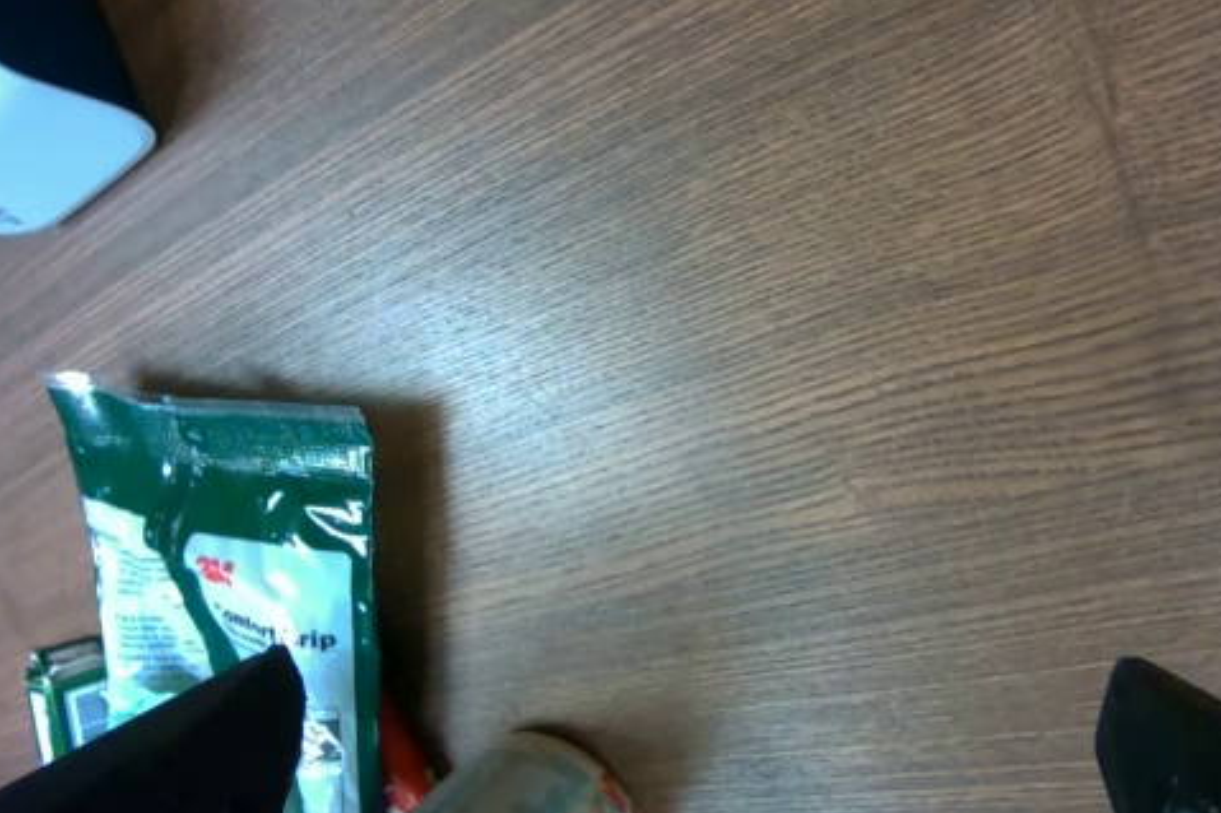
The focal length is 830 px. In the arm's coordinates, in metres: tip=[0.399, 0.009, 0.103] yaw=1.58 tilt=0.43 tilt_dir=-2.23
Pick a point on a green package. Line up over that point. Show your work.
Green package: pixel (225, 482)
Spot straight below the gripper: (862, 464)
Gap right in the image ≈ -0.186 m
Gap up in the image ≈ -0.018 m
Image right, in the arm's axes = (cos(yaw), sin(yaw)) = (cos(1.58), sin(1.58)) = (-0.009, 1.000)
Image up, in the arm's axes = (-sin(yaw), cos(yaw)) = (-1.000, -0.009)
Move = gap right × image right + gap up × image up = -0.186 × (-0.009, 1.000) + (-0.018) × (-1.000, -0.009) = (0.020, -0.186) m
Target = tip + move = (0.399, 0.009) + (0.020, -0.186) = (0.419, -0.177) m
Distance to move = √(0.020² + (-0.186)²) = 0.187 m
Lined up to begin with (within 0.02 m)? 0.187 ≥ 0.02, so no
